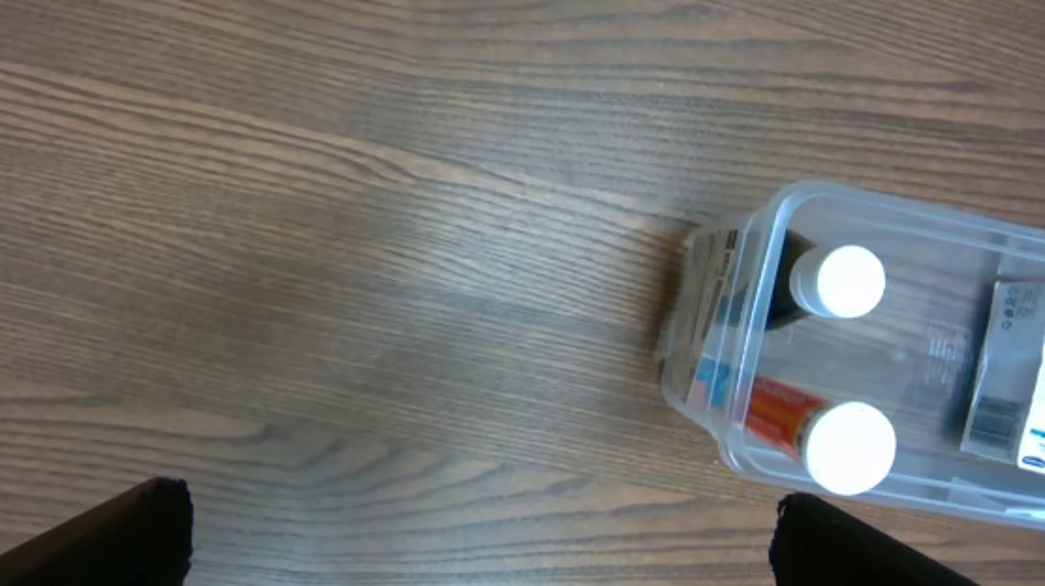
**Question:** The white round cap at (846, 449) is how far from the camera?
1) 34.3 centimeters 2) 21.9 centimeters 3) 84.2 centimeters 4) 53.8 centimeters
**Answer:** 2)

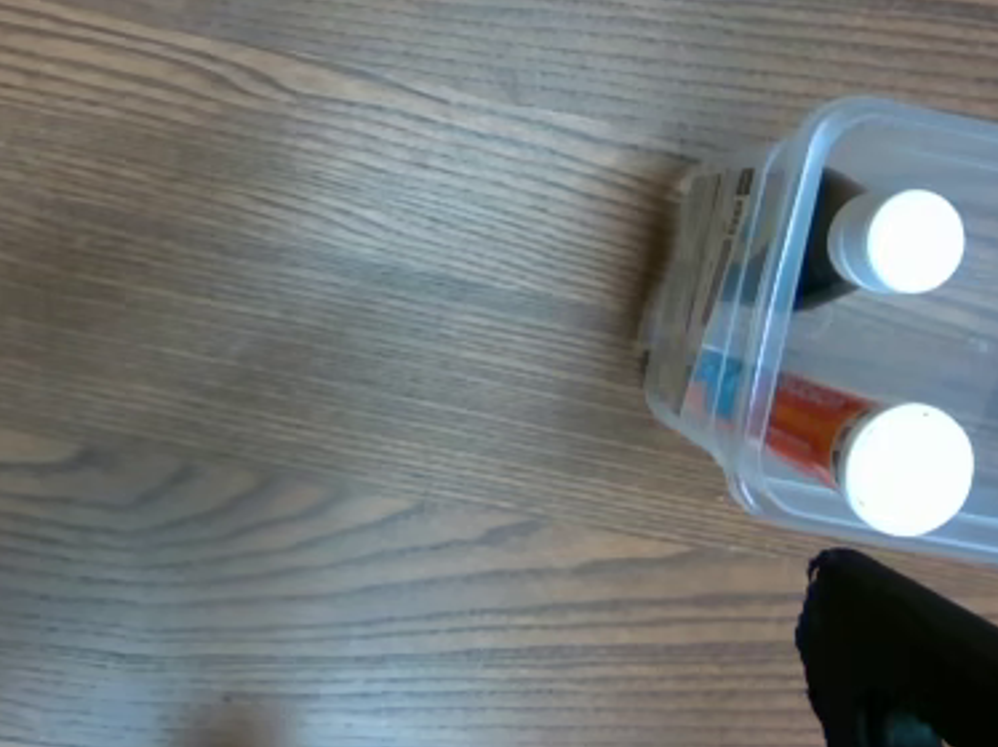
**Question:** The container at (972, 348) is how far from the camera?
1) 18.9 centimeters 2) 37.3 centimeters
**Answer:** 2)

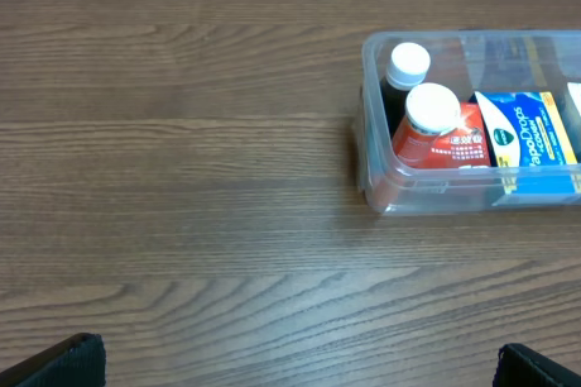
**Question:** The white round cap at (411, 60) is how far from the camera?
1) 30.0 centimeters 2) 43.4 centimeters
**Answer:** 1)

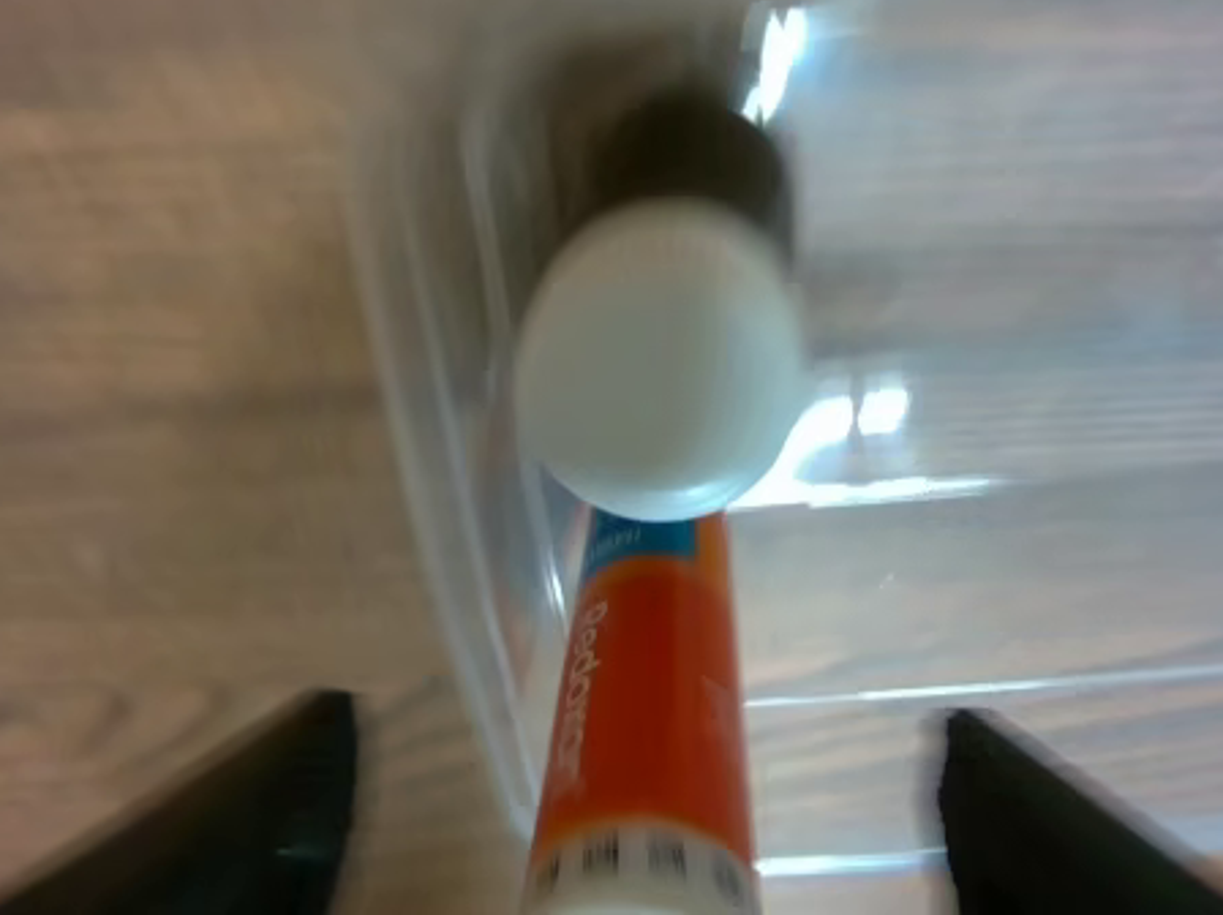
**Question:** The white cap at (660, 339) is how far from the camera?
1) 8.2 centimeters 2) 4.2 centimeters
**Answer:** 1)

